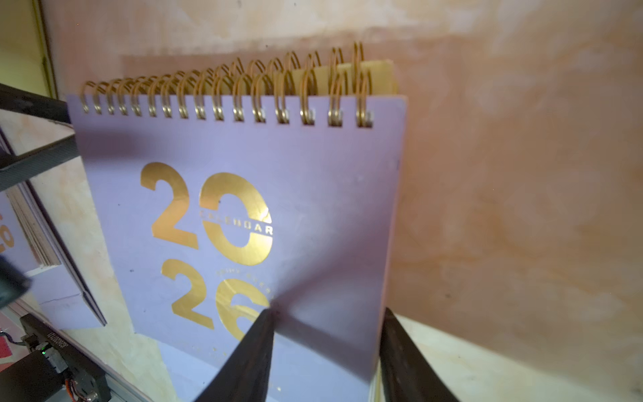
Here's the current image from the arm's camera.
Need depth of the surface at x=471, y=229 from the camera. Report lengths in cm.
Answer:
It's about 8.2 cm away.
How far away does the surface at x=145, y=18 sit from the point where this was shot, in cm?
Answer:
I'd say 11.3 cm.
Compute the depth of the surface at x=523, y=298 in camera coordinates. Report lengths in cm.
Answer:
Estimated at 8.2 cm.
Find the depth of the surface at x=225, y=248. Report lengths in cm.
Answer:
The camera is 9.3 cm from the surface at x=225, y=248.
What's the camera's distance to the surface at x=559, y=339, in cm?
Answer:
Approximately 8.1 cm.
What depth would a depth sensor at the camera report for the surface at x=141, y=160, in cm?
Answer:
I'd say 9.3 cm.
